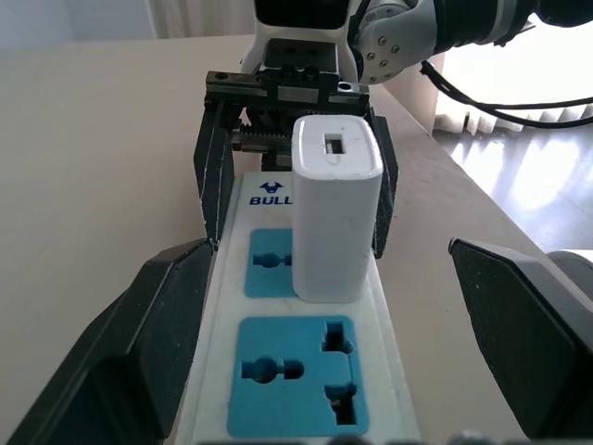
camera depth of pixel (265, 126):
19.5 centimetres.
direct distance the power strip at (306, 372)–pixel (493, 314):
4.9 centimetres.
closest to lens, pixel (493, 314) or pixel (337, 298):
Pixel (493, 314).
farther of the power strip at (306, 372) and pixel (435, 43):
Pixel (435, 43).
